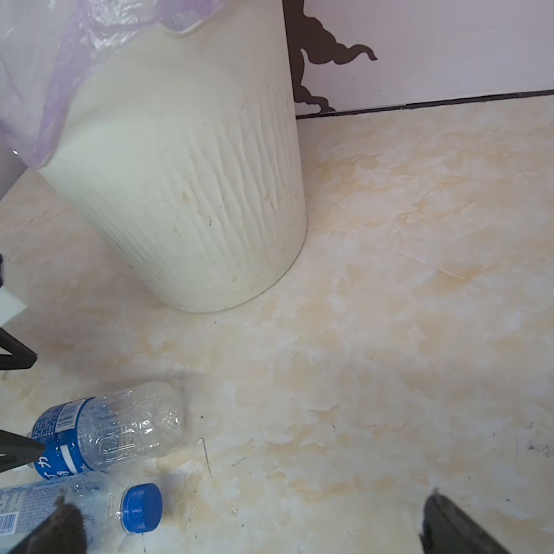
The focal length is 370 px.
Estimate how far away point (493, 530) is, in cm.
24.4
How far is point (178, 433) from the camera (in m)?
0.340
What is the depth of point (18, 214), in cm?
65.1
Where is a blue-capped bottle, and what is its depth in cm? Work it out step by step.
Location: (99, 433)
Edges: (98, 397), (116, 467)
Size in pixels = sqrt((116 - 98)^2 + (467 - 397)^2) = 72 px
True size ≈ 5.9 cm
Distance = focal length * true size / size in pixels = 370 * 5.9 / 72 = 30.3 cm
